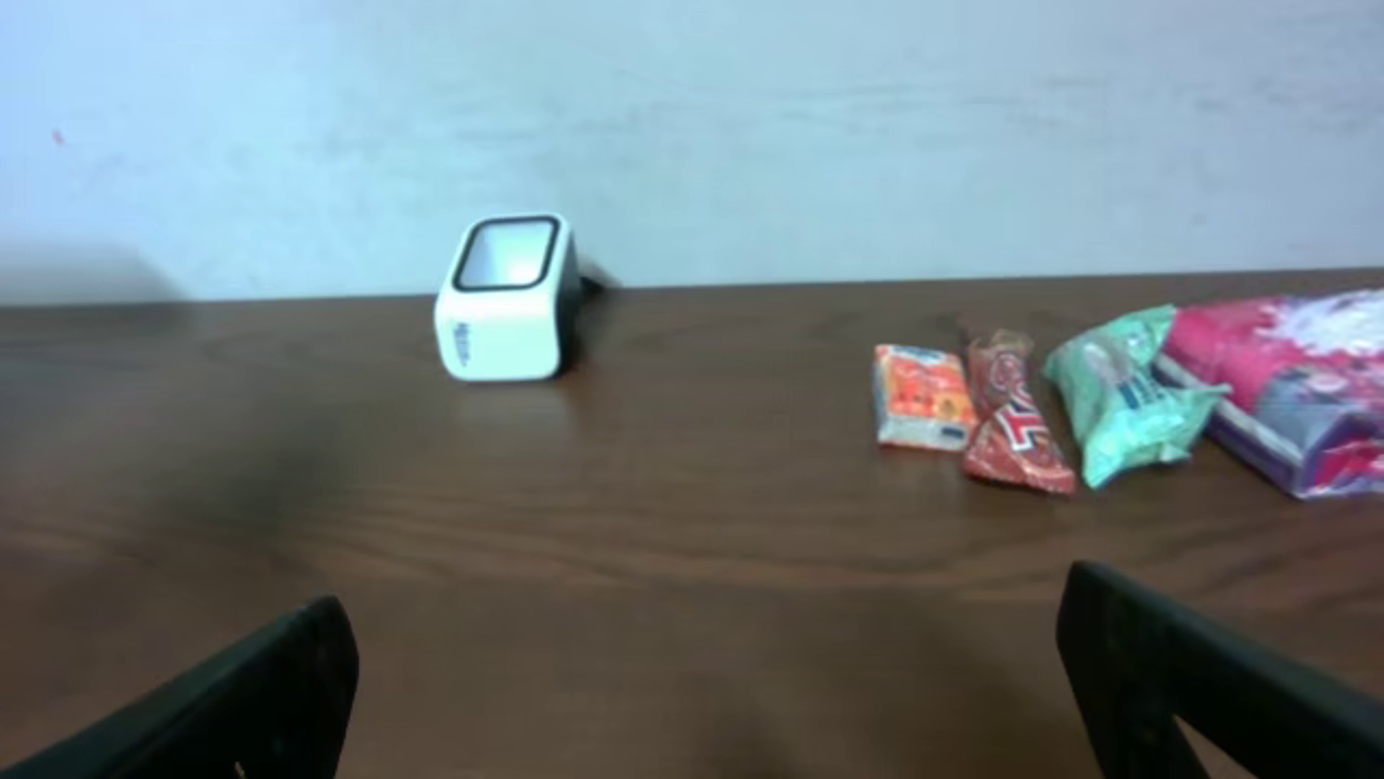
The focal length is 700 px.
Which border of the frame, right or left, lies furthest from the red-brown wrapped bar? left
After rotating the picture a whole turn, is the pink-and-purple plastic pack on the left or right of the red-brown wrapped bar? right
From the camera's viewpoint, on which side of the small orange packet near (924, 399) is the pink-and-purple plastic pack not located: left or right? left
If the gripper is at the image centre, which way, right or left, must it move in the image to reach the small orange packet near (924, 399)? right
